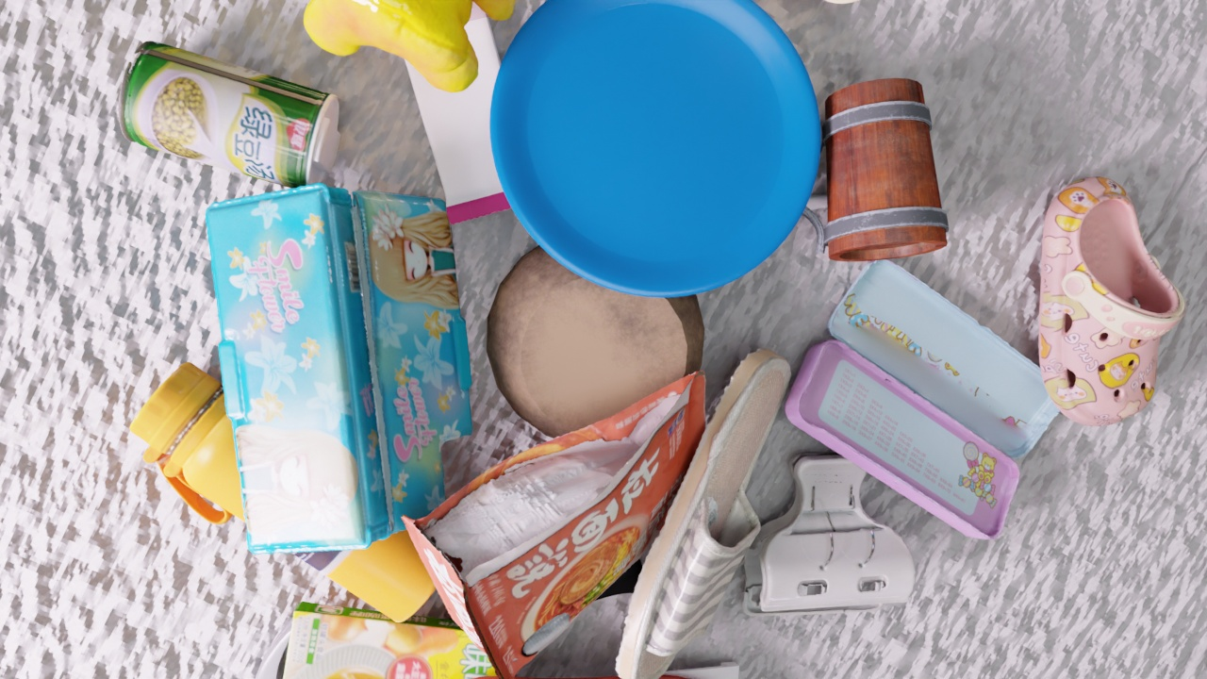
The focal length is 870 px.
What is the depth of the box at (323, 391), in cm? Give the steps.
Endpoints: (337, 188), (337, 550)
Real span ≈ 23.6 cm
Apparent span = 550 - 188 = 362 px
Distance from the camera = focal length * real span / apparent span = 870 * 23.6 / 362 = 56.7 cm
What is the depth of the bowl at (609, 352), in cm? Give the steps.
Endpoints: (486, 341), (704, 341)
Real span ≈ 15.6 cm
Apparent span = 704 - 486 = 218 px
Distance from the camera = focal length * real span / apparent span = 870 * 15.6 / 218 = 62.3 cm
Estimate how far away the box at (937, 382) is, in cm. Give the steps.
Endpoints: (805, 355), (1016, 489)
Real span ≈ 19.7 cm
Apparent span = sqrt((1016 - 805)^2 + (489 - 355)^2) = 250 px
Distance from the camera = focal length * real span / apparent span = 870 * 19.7 / 250 = 68.6 cm
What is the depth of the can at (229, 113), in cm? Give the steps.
Endpoints: (122, 86), (337, 147)
Real span ≈ 14.5 cm
Apparent span = sqrt((337 - 122)^2 + (147 - 86)^2) = 223 px
Distance from the camera = focal length * real span / apparent span = 870 * 14.5 / 223 = 56.6 cm
